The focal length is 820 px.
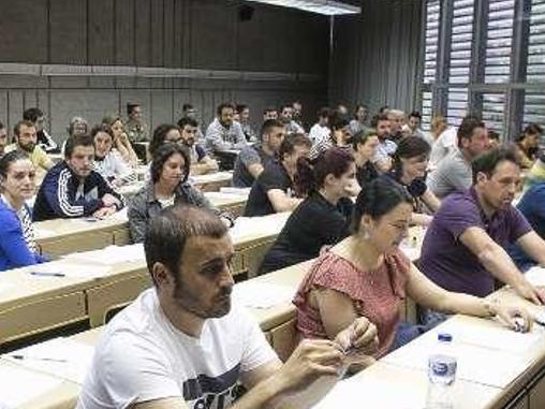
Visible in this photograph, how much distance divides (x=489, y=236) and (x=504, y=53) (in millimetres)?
8349

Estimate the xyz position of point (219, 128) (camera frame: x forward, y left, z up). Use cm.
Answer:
(1087, 72, 100)

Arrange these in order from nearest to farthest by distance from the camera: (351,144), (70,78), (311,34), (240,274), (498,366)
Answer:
(498,366) → (240,274) → (351,144) → (70,78) → (311,34)

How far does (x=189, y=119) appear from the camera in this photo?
942 centimetres

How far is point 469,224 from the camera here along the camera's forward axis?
3638 mm

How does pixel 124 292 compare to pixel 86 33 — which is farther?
pixel 86 33

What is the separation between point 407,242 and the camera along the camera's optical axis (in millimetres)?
4882

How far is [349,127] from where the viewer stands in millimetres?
10777

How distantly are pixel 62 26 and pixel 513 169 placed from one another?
27.9 feet

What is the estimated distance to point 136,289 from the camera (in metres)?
3.83

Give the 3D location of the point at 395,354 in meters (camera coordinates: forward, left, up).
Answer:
(2.56, -0.37, -0.46)

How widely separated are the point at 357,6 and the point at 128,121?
155 inches

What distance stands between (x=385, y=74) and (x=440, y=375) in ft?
38.9

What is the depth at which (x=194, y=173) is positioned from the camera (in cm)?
904

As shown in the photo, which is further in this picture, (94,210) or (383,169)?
(383,169)

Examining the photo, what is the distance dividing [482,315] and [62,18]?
9.14 m

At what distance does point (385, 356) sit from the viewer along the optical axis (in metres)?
2.56

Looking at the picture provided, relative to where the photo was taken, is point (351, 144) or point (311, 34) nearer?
point (351, 144)

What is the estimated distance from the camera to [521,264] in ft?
14.5

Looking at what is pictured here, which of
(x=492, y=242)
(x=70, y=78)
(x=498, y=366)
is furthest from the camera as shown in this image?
(x=70, y=78)

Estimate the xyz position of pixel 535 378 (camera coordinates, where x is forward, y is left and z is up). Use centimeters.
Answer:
(263, -80, -54)

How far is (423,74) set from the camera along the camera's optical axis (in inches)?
511

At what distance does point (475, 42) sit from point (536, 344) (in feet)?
32.7
